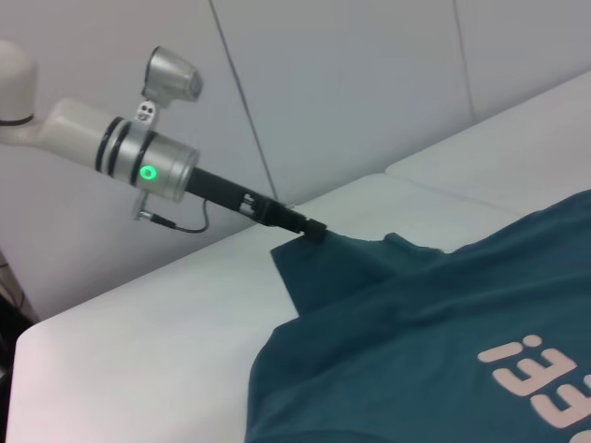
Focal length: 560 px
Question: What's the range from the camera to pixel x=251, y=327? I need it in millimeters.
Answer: 604 mm

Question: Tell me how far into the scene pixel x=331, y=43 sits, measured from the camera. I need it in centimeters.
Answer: 85.6 cm

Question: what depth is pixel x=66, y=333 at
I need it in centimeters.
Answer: 72.9 cm

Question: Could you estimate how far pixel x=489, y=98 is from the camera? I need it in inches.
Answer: 39.4 in

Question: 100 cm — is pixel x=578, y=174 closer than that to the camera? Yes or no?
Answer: Yes

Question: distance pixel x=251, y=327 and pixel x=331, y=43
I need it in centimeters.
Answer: 46.9 cm

